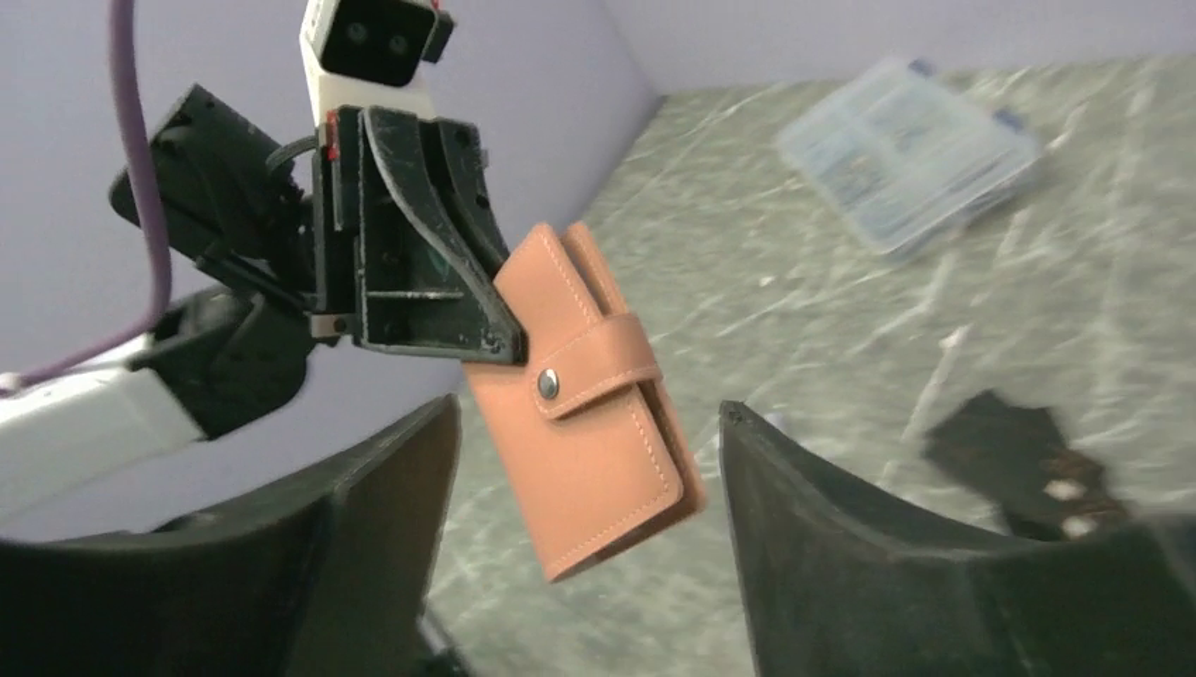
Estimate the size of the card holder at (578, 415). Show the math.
True size ≈ 10.7 cm
Edges: (514, 251), (631, 546)
Size in the image = √((631 - 514)² + (546 - 251)²) = 317 px
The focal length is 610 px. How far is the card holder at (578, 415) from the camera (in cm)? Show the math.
Depth = focal length × true size / size in the image = 610 × 10.7 / 317 = 20.6 cm
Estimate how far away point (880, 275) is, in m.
0.512
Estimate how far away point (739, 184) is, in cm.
68.0
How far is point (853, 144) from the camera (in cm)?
55.7
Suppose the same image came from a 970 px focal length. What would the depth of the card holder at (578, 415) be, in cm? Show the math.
Depth = focal length × true size / size in the image = 970 × 10.7 / 317 = 32.7 cm
